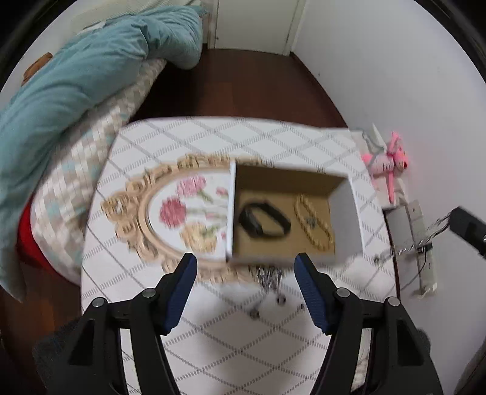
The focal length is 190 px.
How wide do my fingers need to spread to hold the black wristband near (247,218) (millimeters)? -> 75 millimeters.
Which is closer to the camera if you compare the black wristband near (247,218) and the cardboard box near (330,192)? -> The black wristband.
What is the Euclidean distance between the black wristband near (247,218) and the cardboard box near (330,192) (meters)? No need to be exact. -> 0.15 meters.
